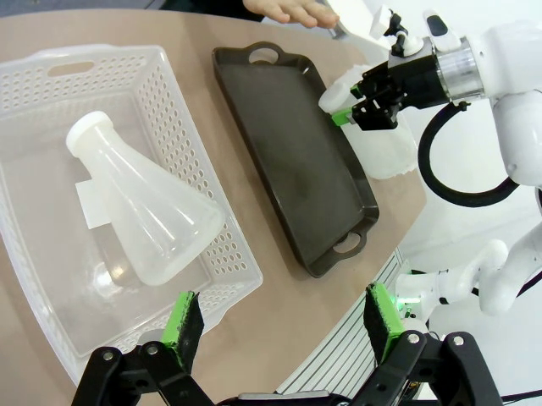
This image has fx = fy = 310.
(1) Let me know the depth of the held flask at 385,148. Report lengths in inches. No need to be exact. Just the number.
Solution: 27
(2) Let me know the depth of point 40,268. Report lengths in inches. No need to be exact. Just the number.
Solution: 9
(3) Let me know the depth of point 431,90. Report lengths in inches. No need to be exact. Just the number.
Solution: 13
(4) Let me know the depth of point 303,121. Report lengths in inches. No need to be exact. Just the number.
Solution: 22
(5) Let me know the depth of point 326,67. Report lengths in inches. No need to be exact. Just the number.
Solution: 28
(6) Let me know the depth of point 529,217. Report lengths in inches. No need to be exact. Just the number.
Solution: 52
